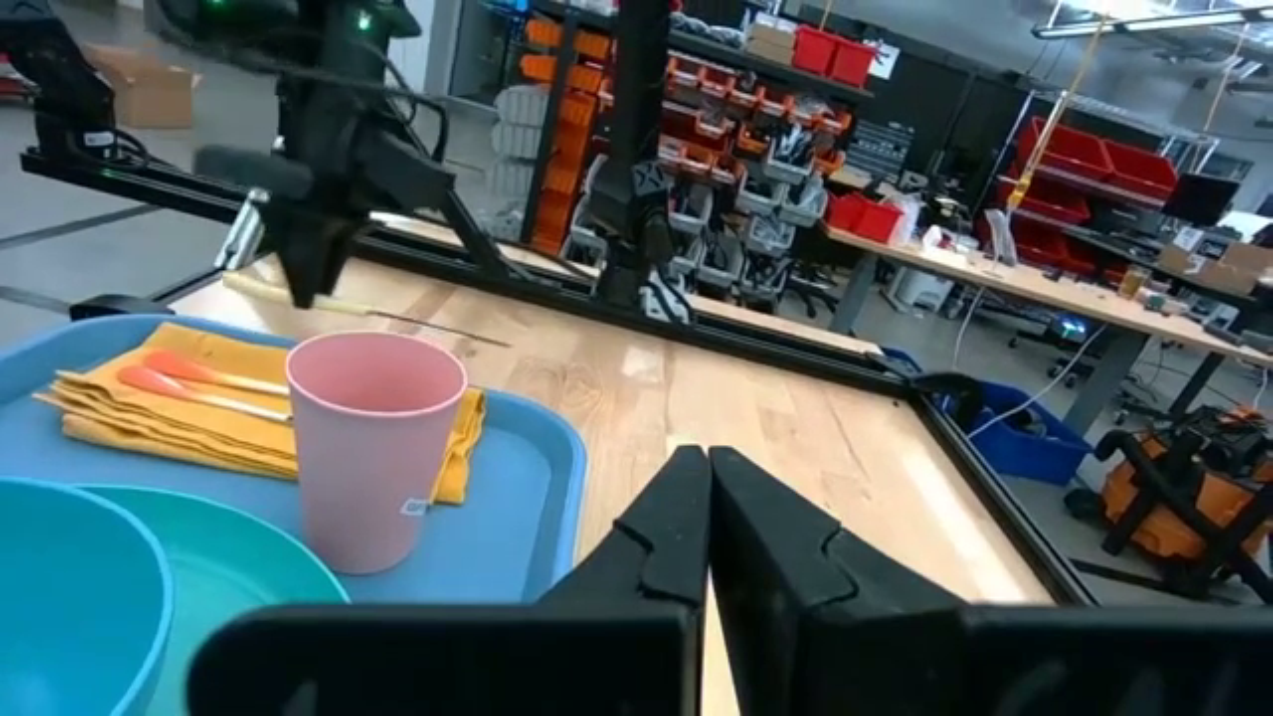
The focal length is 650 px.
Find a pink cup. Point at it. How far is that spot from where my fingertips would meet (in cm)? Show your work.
Where the fingertips would meet: at (701, 473), depth ~ 10.9 cm
Pink cup: at (378, 384), depth ~ 34.3 cm
Forward = object depth - fingertip depth = 34.3 - 10.9 = 23.4 cm
Right of the fingertips ~ -15.0 cm
Down from the fingertips ~ -0.7 cm
Total distance = sqrt(forward**2 + right**2 + down**2) = sqrt(23.4**2 + (-15.0)**2 + (-0.7)**2) = 27.8 cm
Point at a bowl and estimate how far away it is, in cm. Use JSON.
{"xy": [86, 595], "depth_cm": 22.0}
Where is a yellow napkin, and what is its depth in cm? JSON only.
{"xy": [116, 416], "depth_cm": 36.4}
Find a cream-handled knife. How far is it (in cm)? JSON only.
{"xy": [235, 281], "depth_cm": 57.1}
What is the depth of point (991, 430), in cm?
254.2
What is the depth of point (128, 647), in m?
0.212
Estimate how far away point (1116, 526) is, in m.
2.311
